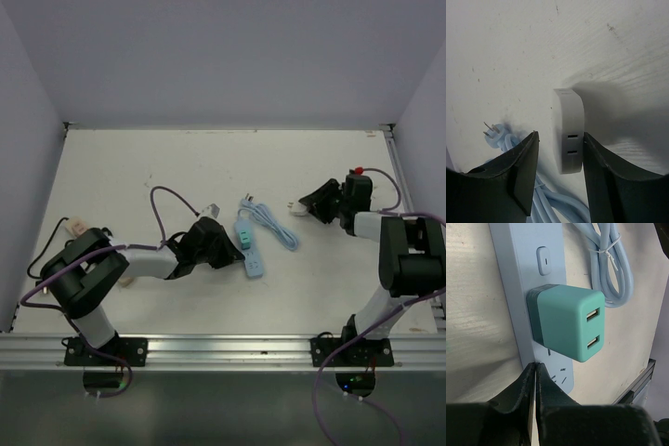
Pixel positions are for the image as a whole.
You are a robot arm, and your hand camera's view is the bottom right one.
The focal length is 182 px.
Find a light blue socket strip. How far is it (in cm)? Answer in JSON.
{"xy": [516, 274], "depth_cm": 11.6}
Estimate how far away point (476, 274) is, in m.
0.120
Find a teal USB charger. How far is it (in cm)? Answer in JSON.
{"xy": [569, 322], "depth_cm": 10.1}
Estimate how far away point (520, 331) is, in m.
0.144
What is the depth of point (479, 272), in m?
0.122
